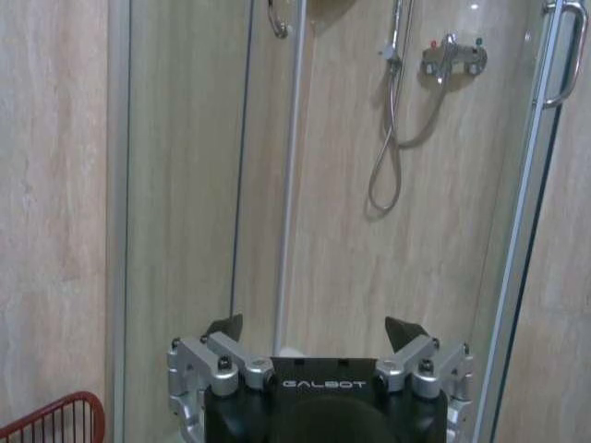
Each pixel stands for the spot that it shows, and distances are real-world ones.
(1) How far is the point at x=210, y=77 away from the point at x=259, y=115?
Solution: 24.9 cm.
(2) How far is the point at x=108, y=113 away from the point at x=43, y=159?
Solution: 15.6 cm.
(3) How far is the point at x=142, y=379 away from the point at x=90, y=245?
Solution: 31.6 cm.
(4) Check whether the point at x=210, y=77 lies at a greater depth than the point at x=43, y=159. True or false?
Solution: True.
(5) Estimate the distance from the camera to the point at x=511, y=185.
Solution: 67.9 cm.
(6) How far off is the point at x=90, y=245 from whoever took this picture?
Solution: 72.0 cm.
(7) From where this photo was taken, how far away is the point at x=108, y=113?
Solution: 72.0 cm.
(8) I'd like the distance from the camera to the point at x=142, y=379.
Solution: 83.7 cm.
